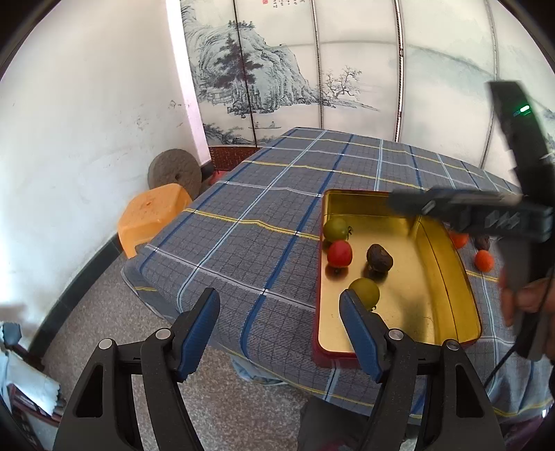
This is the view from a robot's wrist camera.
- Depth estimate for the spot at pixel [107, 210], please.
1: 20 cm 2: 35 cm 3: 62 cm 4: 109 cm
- 4
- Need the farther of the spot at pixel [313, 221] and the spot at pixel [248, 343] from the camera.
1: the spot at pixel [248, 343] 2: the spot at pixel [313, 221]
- 2
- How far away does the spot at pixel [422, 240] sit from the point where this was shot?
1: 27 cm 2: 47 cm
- 1
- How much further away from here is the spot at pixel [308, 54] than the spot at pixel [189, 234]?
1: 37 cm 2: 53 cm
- 2
